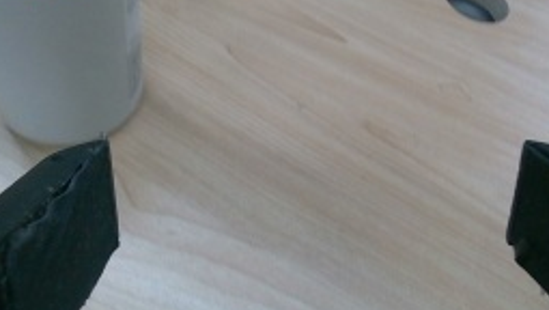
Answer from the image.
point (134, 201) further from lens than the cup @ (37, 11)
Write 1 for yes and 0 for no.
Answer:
1
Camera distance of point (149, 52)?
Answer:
About 26.1 centimeters from the camera.
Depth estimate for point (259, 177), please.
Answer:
Its depth is about 23.0 centimeters.
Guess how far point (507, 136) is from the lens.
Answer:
The depth is 26.9 centimeters.
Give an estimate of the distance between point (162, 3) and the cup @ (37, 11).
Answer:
Straight line: 14.5 centimeters.
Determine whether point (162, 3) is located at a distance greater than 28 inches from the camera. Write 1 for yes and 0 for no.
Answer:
0
